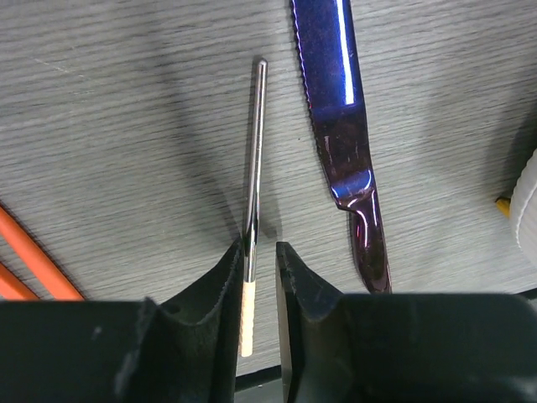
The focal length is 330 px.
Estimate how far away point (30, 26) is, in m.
0.08
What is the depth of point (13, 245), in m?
0.12
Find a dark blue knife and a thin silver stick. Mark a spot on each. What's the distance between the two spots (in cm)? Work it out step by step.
Dark blue knife: at (323, 21), depth ≈ 9.2 cm
Thin silver stick: at (250, 234), depth ≈ 14.5 cm
Gap in the image plane ≈ 6.9 cm
Depth gap = 14.5 − 9.2 = 5.3 cm
Total distance = √(gap in the image plane² + depth gap²) = √(6.9² + 5.3²) = 8.7 cm
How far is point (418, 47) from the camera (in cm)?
10.7
